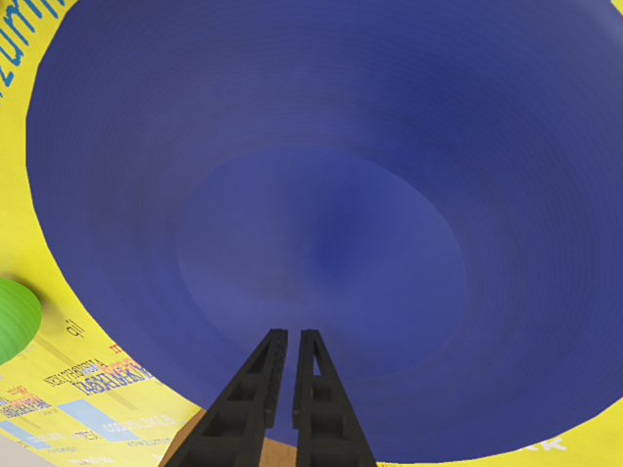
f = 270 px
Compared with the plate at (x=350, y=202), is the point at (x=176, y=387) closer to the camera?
Nope

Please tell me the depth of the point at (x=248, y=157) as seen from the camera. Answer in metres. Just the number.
0.093

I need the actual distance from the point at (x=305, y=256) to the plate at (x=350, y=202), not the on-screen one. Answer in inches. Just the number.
1.2

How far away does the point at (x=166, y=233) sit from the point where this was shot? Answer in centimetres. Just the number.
11.9

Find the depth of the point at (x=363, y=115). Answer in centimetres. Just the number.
7.4

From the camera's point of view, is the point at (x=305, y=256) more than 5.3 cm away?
Yep

